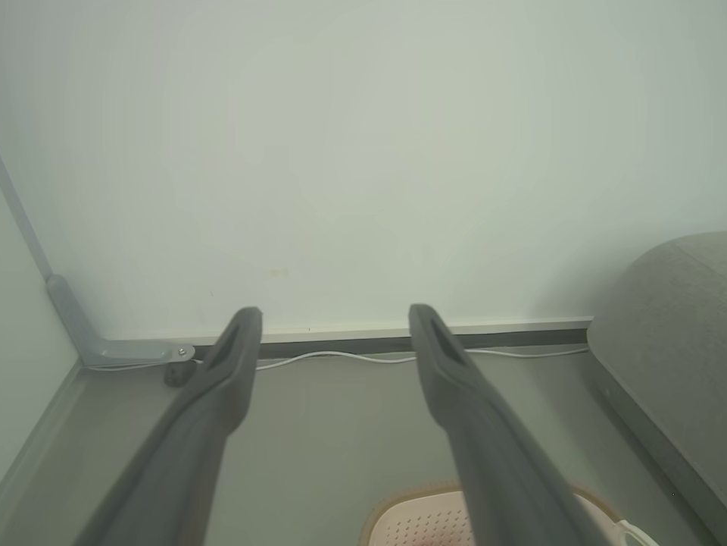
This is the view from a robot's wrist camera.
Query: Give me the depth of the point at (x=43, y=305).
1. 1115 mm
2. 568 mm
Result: 2.
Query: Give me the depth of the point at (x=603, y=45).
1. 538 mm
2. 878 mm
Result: 1.
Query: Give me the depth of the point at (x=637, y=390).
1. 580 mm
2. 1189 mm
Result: 1.
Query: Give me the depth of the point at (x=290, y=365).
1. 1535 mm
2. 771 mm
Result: 2.
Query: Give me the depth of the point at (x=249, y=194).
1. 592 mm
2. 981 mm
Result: 1.
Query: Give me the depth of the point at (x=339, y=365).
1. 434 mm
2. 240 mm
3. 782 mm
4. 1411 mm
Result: 3.
